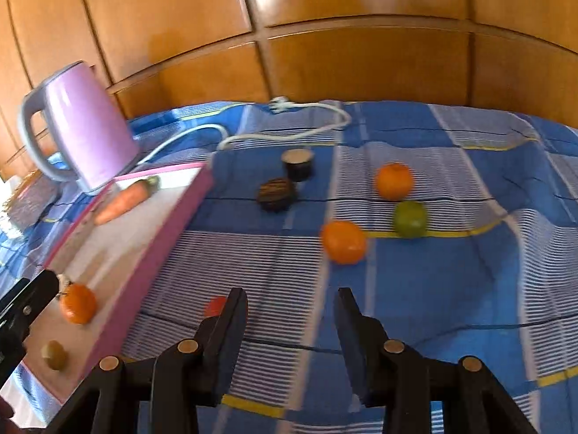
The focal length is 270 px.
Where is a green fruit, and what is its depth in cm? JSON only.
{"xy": [409, 213], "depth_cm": 20.9}
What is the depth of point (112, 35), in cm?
40.3
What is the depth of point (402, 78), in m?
0.414
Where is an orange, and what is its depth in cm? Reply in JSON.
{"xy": [395, 178], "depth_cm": 24.2}
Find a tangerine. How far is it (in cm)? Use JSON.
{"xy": [79, 305], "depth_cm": 18.9}
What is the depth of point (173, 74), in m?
0.474
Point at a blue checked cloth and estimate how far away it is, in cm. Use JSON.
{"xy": [495, 297], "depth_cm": 13.5}
